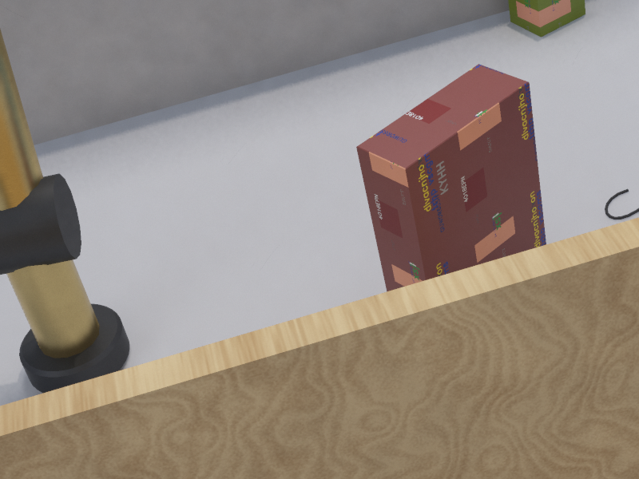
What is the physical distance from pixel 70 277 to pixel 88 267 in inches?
8.21

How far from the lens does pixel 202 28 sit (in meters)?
1.611

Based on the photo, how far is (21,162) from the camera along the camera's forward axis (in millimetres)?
1145

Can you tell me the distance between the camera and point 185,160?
5.100ft

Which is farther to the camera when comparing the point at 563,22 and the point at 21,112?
the point at 563,22

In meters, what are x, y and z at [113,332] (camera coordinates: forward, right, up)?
(1.265, -0.208, -0.094)

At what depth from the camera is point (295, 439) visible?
60.3cm

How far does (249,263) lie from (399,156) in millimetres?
331

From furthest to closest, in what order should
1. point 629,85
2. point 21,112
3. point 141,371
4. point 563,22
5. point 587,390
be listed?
point 563,22
point 629,85
point 21,112
point 587,390
point 141,371

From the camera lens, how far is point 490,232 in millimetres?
1188

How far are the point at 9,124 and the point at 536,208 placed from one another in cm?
50.5

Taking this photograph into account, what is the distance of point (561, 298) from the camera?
0.588 meters

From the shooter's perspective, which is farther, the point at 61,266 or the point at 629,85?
the point at 629,85

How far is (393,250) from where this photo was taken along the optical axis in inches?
45.81

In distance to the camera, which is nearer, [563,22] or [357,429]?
[357,429]

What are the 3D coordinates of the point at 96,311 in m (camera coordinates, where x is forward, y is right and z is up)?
(1.296, -0.231, -0.075)

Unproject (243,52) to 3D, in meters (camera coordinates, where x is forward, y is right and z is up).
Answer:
(1.643, -0.100, 0.245)

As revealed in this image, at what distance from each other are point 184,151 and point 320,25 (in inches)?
9.93

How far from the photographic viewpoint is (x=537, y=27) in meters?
1.618

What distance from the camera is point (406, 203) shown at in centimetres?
110.0

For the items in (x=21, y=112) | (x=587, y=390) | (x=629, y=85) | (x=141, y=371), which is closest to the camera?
(x=141, y=371)

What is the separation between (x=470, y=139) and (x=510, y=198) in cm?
10.0

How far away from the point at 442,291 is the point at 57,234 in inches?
25.21
